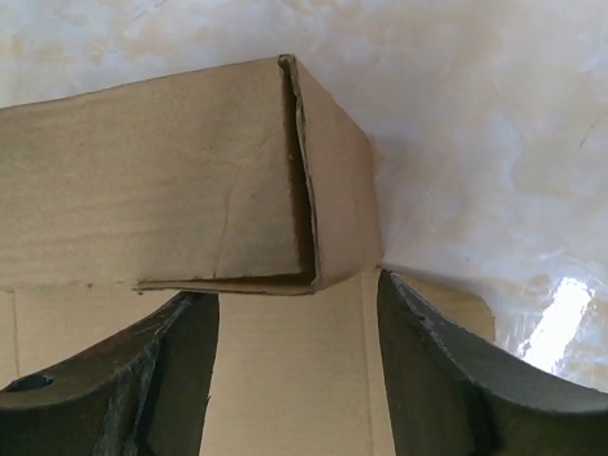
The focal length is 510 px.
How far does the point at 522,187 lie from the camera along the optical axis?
182 mm

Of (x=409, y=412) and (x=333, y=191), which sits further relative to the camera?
(x=333, y=191)

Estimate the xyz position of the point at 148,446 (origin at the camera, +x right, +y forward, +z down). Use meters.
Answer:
(-0.025, 0.082, 0.035)

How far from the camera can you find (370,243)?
0.576ft

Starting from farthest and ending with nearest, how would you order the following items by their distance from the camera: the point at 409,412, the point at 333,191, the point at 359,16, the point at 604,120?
the point at 359,16
the point at 604,120
the point at 333,191
the point at 409,412

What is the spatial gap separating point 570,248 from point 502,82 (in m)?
0.065

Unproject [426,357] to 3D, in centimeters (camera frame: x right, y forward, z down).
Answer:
(2.2, 9.2, 2.3)

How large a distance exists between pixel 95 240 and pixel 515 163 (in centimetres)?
14.3

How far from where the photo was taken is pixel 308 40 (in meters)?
0.204

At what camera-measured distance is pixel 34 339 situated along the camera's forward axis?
0.244 metres

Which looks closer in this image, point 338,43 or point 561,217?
point 561,217

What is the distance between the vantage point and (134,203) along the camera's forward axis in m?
0.124

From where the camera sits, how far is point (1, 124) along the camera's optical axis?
0.138 metres

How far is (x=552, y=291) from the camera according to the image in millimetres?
180

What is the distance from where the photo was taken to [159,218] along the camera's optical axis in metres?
0.122

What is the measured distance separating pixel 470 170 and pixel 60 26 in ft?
0.651

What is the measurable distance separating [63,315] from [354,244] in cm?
15.9

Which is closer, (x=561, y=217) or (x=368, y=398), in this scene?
(x=561, y=217)

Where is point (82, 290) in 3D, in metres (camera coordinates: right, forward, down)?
(-0.102, 0.235, 0.029)

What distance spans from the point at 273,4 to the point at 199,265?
13.6 cm

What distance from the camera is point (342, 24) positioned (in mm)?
200

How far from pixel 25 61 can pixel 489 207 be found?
223 millimetres

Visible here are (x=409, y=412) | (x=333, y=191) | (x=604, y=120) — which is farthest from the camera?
(x=604, y=120)
